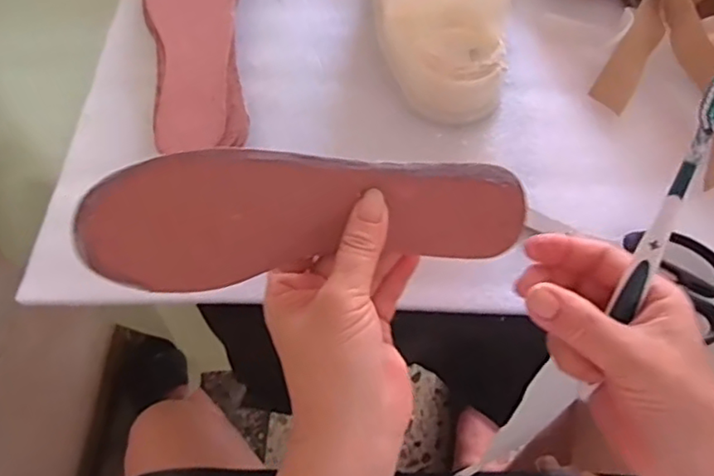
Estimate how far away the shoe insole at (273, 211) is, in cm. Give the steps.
Edge pixels: (72, 236), (519, 183)
Actual size ≈ 23.2 cm
Size in pixels = √((519 - 72)² + (236 - 183)²) = 450 px
Focal length ≈ 600 px
Distance from the camera = focal length × actual size / size in pixels = 600 × 23.2 / 450 = 30.9 cm
